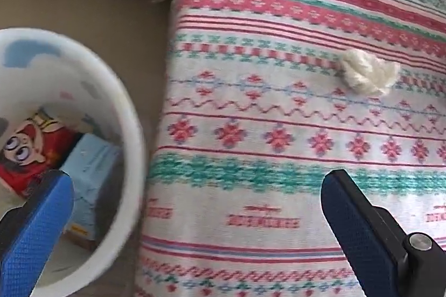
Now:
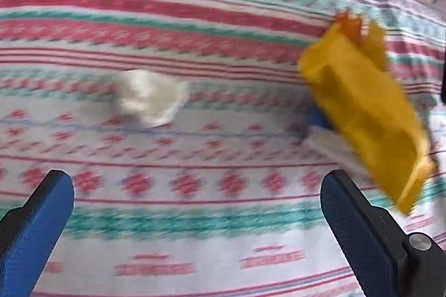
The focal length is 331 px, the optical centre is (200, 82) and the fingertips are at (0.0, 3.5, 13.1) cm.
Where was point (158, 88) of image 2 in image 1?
[377, 66]
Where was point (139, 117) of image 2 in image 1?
[363, 89]
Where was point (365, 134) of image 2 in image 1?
out of view
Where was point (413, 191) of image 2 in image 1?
out of view
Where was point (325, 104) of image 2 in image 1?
out of view
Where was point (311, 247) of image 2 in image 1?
out of view
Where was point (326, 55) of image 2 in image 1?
out of view
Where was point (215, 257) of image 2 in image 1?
[411, 211]
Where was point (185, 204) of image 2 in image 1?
[391, 166]
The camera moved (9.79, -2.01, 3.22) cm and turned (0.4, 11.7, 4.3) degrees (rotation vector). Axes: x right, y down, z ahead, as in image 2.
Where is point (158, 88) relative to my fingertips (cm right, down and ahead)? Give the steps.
In image 1: (377, 66)
Lens distortion: too large to triangulate
Estimated depth ≈ 18.7 cm
Right of the camera = (x − centre x) × depth / focal length = (158 − 200) × 18.7 / 331 = -2.4 cm
Down from the camera = (y − centre y) × depth / focal length = (88 − 82) × 18.7 / 331 = 0.3 cm
Offset = (right, down, depth) − fingertips = (-2.4, 0.3, 18.7) − (0.0, 3.5, 13.1) = (-2.4, -3.2, 5.6) cm
Between the fingers? no
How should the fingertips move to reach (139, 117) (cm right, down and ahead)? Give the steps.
In image 1: (363, 89)
Lens distortion: too large to triangulate
Estimated depth ≈ 18.0 cm
Right of the camera = (x − centre x) × depth / focal length = (139 − 200) × 18.0 / 331 = -3.3 cm
Down from the camera = (y − centre y) × depth / focal length = (117 − 82) × 18.0 / 331 = 1.9 cm
Offset = (right, down, depth) − fingertips = (-3.3, 1.9, 18.0) − (0.0, 3.5, 13.1) = (-3.3, -1.6, 4.9) cm
Between the fingers? no
